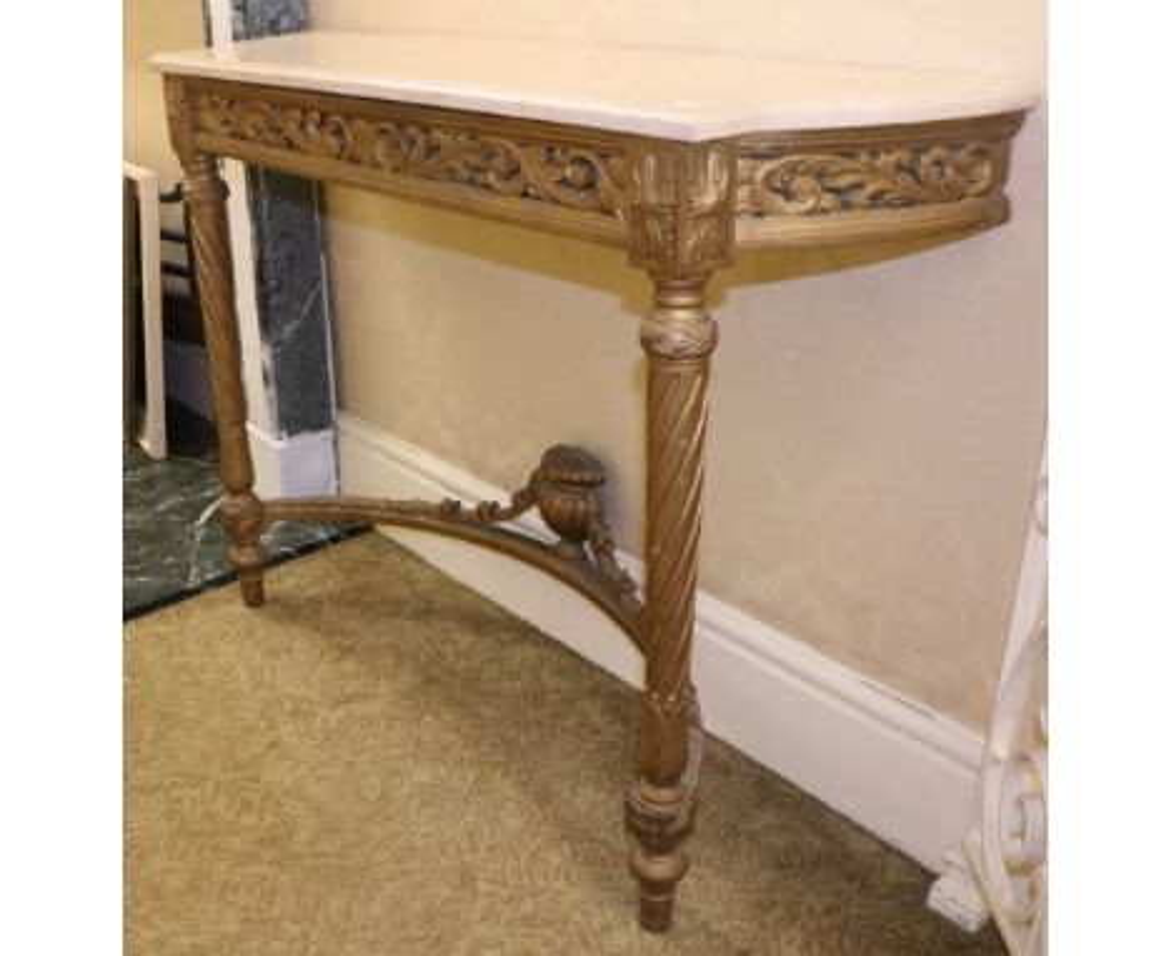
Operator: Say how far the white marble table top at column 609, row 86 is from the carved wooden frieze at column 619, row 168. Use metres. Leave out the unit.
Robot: 0.19
